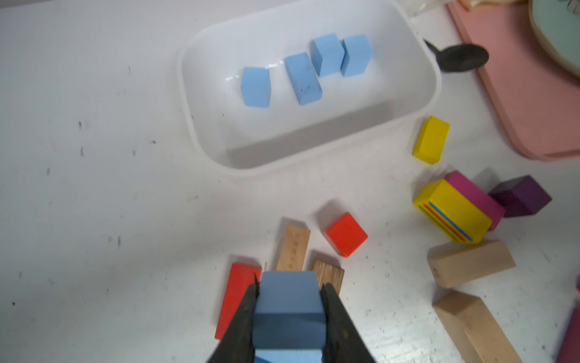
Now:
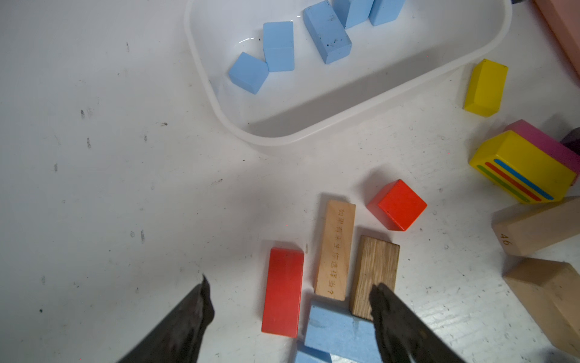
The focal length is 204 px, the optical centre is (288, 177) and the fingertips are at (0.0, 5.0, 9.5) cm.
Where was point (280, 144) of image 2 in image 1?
[245, 175]
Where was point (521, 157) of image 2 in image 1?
[449, 203]
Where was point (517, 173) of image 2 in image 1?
[446, 216]
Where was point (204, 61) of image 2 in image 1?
[189, 97]
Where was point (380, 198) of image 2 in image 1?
[329, 227]
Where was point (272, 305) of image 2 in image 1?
[227, 314]
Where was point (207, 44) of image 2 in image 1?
[194, 82]
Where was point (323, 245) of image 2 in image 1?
[278, 264]
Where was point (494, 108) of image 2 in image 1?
[435, 157]
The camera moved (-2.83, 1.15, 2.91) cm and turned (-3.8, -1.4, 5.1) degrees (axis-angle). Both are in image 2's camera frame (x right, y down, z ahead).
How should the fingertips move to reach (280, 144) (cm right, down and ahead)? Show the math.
Match in image 1: (245, 175)
Lens distortion: small
With the camera's turn undone = (245, 175) rotated by (3.8, 1.4, -5.1) degrees = (249, 165)
Disparity in x = 249 - 280 = -31 px
Pixels from centre = 249 - 288 = -39 px
Depth = (focal length · move right - pixels from centre · move ahead) / disparity = (204 · (-2.83) - (-39) · 2.91) / (-31) = (-577.32 - (-113.49)) / (-31) = -463.83 / (-31) = 15.0 cm
Right of the camera = (x - centre x) · depth / focal length = (280 - 288) · 15.0 / 204 = -0.6 cm
Down from the camera = (y - centre y) · depth / focal length = (144 - 177) · 15.0 / 204 = -2.4 cm
Offset = (right, down, depth) - fingertips = (-0.6, -2.4, 15.0) - (0.0, 5.0, 9.5) = (-0.6, -7.4, 5.5) cm
Between the fingers? no
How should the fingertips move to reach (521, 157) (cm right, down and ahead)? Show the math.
Match in image 1: (449, 203)
Lens distortion: small
With the camera's turn undone = (449, 203) rotated by (3.8, 1.4, -5.1) degrees = (458, 175)
Disparity in x = 458 - 521 = -63 px
Pixels from centre = 458 - 288 = 170 px
Depth = (focal length · move right - pixels from centre · move ahead) / disparity = (204 · (-2.83) - 170 · 2.91) / (-63) = (-577.32 - 494.7) / (-63) = -1072.02 / (-63) = 17.0 cm
Right of the camera = (x - centre x) · depth / focal length = (521 - 288) · 17.0 / 204 = 19.4 cm
Down from the camera = (y - centre y) · depth / focal length = (157 - 177) · 17.0 / 204 = -1.7 cm
Offset = (right, down, depth) - fingertips = (19.4, -1.7, 17.0) - (0.0, 5.0, 9.5) = (19.4, -6.7, 7.5) cm
Between the fingers? no
